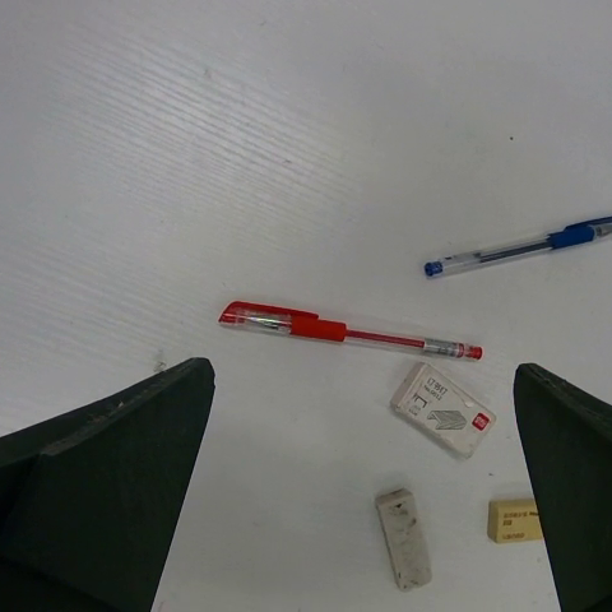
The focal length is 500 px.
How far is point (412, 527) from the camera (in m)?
0.279
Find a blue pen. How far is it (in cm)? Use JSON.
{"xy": [527, 249], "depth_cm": 30.3}
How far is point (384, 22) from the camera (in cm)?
28.0
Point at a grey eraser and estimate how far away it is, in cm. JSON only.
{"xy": [404, 538], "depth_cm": 27.8}
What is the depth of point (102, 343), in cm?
24.2
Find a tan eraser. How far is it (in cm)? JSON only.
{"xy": [517, 520], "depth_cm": 29.7}
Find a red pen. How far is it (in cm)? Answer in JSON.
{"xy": [346, 332], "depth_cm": 27.1}
